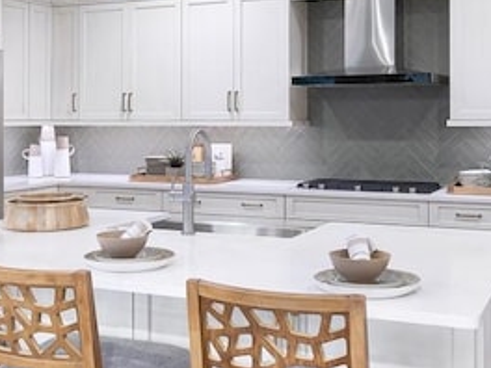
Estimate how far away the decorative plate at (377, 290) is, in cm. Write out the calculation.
Opposite edges: (315, 283), (421, 282)
Physical size ≈ 26.3 cm
Size in the image = sqrt((421 - 315)^2 + (283 - 282)^2) = 106 px
Focal length ≈ 780 px
Depth = focal length * physical size / size in the image = 780 * 26.3 / 106 = 193.5 cm
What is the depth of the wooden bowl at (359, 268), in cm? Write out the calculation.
Opposite edges: (329, 259), (390, 261)
Physical size ≈ 15.2 cm
Size in the image = sqrt((390 - 329)^2 + (261 - 259)^2) = 61 px
Depth = focal length * physical size / size in the image = 780 * 15.2 / 61 = 194.4 cm
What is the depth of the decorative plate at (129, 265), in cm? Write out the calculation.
Opposite edges: (85, 262), (175, 257)
Physical size ≈ 25.8 cm
Size in the image = sqrt((175 - 85)^2 + (262 - 257)^2) = 90 px
Depth = focal length * physical size / size in the image = 780 * 25.8 / 90 = 223.6 cm
